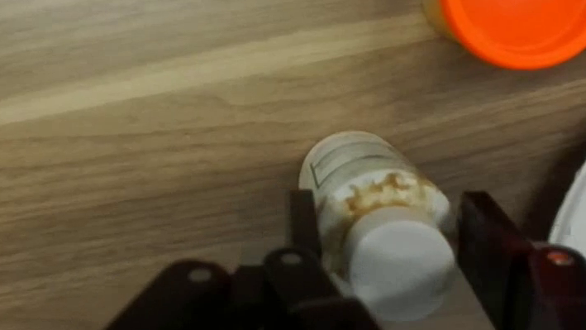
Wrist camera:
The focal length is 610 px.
Please report the distance between the lens and pixel 118,127.
[a] 405 mm
[b] 234 mm
b
How far from the camera would you say the whitish bottle near 364,179 is?
[a] 91 mm
[b] 165 mm
b
What's the depth of pixel 402,275 in this frame?
[a] 74 mm
[b] 308 mm
[c] 36 mm
[d] 150 mm
d
Compute the depth of pixel 480,255 in camera coordinates.
[a] 153 mm
[b] 88 mm
a
So how far away from us is pixel 1,171 in this picture?
[a] 613 mm
[b] 989 mm
[c] 380 mm
[d] 236 mm
d
Which one is more in the foreground, pixel 446,260 or pixel 65,88?
[a] pixel 446,260
[b] pixel 65,88
a
